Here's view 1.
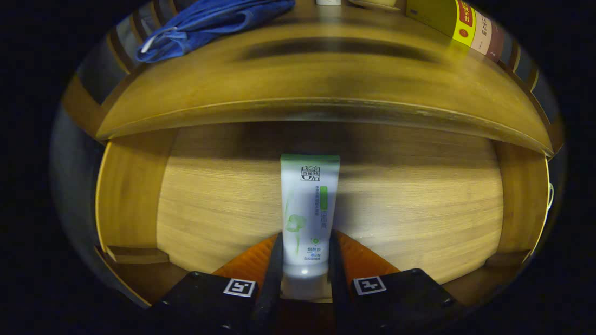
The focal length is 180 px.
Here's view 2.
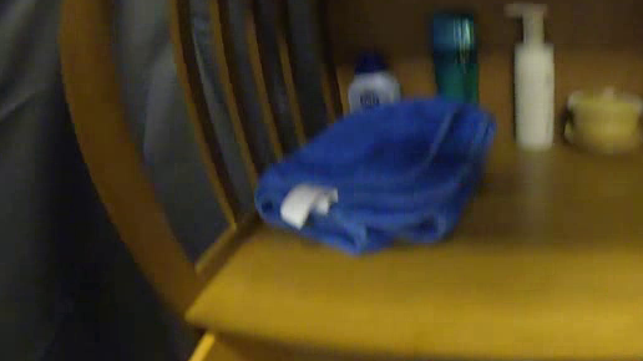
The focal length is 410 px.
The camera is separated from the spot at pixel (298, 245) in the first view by 115 millimetres.
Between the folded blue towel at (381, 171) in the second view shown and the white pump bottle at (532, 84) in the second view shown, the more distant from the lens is the white pump bottle.
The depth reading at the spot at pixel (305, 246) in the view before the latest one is 114 millimetres.
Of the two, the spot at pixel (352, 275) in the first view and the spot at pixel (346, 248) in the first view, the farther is the spot at pixel (346, 248) in the first view.
